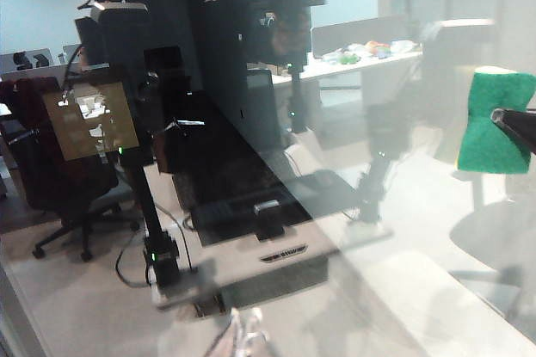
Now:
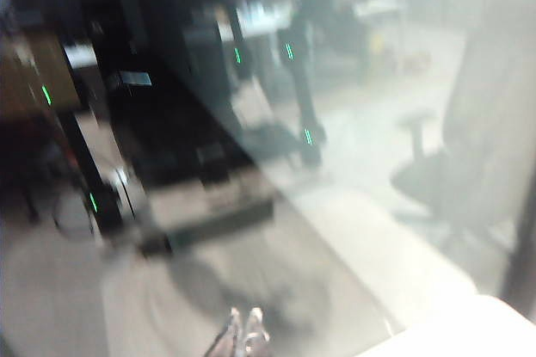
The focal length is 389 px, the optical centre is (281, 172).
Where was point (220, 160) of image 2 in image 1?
[275, 212]
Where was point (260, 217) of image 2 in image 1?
[314, 274]
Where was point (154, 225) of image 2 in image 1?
[208, 277]
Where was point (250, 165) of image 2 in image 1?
[305, 217]
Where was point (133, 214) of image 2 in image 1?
[190, 265]
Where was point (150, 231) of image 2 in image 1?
[204, 283]
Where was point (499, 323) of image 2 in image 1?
out of view
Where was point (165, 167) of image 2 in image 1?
[221, 216]
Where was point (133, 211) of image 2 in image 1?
[190, 261]
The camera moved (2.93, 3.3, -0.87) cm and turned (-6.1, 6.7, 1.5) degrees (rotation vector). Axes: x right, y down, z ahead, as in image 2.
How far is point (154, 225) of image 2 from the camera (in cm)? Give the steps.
Match in image 1: (208, 277)
Lens distortion: small
Corrected for the turn = (208, 277) rotated by (6.1, -6.7, -1.5) degrees = (164, 238)
Disparity in y = 238 - 225 = 13 px
Pixels from centre = 238 - 172 = 66 px
Depth = (focal length * move down - pixels from centre * move ahead) / disparity = (389 * 3.3 - 66 * (-0.87)) / 13 = (1283.7 - (-57.42)) / 13 = 1341.12 / 13 = 103.2 cm
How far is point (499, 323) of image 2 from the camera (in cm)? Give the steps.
Match in image 1: out of view, so can't triangulate
Estimated depth: about 74.2 cm
